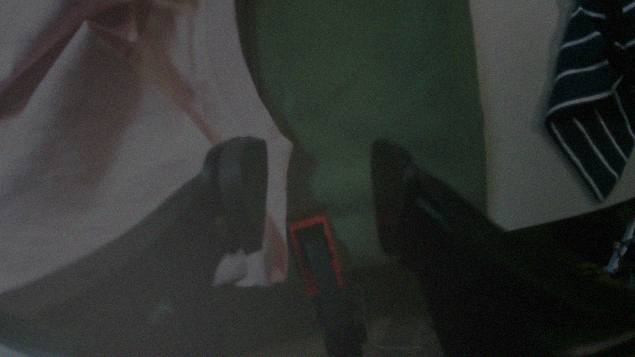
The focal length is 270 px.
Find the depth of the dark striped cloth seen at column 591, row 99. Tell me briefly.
Maybe 0.212 m.
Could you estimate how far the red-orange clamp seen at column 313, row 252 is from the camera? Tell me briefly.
I'd estimate 0.178 m.
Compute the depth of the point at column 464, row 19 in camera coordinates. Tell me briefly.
About 0.205 m from the camera.
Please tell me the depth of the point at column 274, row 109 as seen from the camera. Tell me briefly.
Looks like 0.197 m.
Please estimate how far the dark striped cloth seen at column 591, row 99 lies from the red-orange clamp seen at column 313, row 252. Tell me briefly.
They're about 0.249 m apart.
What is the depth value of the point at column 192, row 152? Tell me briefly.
Maybe 0.169 m.
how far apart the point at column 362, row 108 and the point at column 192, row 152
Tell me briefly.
Roughly 0.124 m.
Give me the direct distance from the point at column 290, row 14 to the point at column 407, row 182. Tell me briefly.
Around 0.175 m, point to point.
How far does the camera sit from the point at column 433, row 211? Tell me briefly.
0.074 m, roughly.
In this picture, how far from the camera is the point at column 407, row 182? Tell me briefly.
I'd estimate 0.084 m.
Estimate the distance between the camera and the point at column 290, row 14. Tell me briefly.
Roughly 0.200 m from the viewpoint.
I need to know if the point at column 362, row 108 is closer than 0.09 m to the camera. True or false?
False
